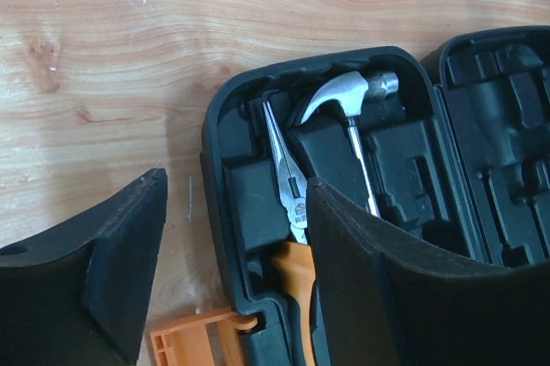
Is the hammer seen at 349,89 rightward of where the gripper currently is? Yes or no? Yes.
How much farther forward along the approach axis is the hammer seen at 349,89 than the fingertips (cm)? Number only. 7.7
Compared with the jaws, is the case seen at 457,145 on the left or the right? right
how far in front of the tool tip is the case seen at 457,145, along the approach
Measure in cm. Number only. 6.4
